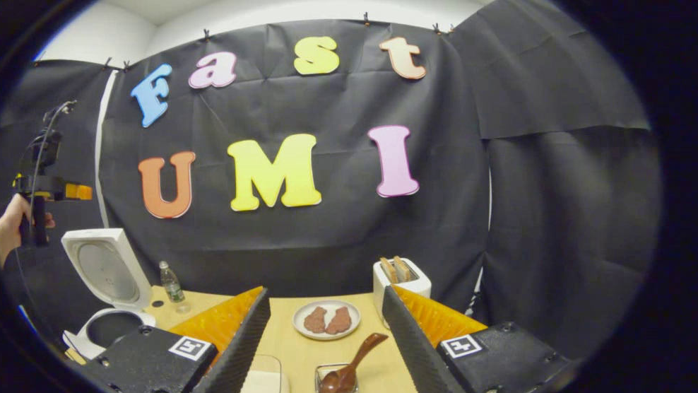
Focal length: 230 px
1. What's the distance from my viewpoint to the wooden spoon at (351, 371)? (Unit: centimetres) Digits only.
28.2
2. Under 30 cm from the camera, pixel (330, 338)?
No
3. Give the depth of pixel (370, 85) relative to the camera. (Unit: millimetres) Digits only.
897
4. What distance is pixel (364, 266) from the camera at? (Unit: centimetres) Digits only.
87.9
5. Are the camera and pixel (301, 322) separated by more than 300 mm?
Yes
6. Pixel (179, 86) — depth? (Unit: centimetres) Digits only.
71.9
